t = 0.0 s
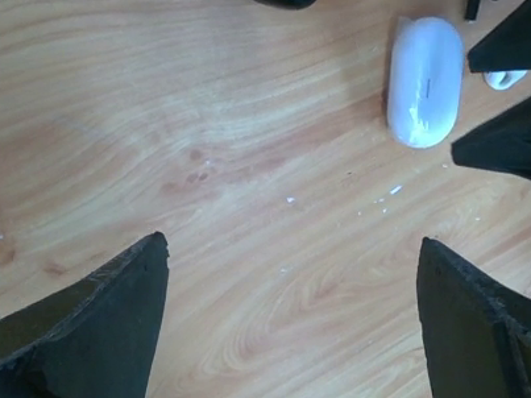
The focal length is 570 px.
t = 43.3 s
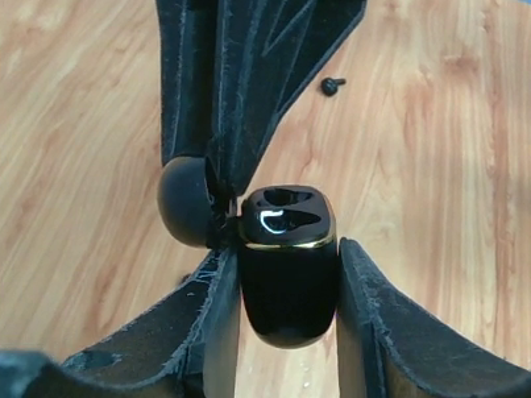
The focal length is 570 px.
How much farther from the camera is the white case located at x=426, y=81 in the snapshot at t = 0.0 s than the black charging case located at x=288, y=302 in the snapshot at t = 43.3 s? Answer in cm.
16.2 cm
